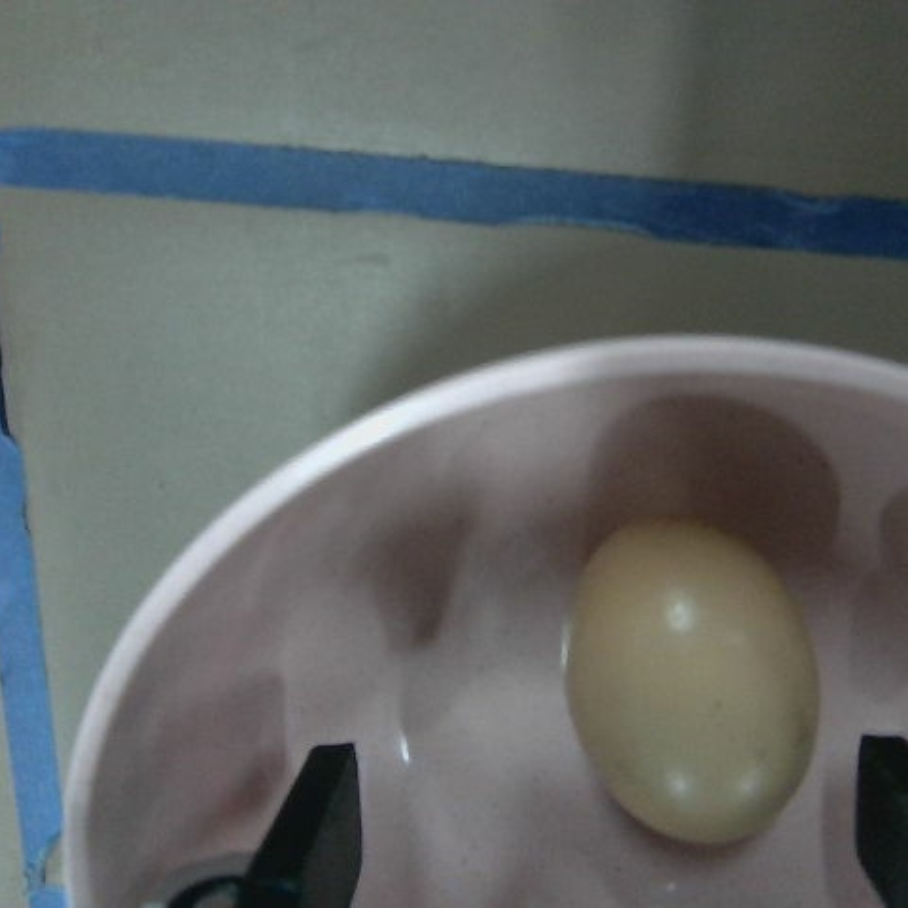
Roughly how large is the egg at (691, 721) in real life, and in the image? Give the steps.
True size: about 5.4 cm
Edge pixels: (691, 523), (691, 844)
Size in pixels = 844 - 523 = 321 px
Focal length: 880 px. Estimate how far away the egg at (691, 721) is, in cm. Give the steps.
Distance = focal length * true size / size in pixels = 880 * 5.4 / 321 = 14.8 cm
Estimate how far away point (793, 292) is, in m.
0.154
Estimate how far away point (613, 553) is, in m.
0.146
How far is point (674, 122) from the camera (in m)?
0.145
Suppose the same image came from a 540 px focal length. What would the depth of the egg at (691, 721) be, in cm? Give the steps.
Distance = focal length * true size / size in pixels = 540 * 5.4 / 321 = 9.1 cm
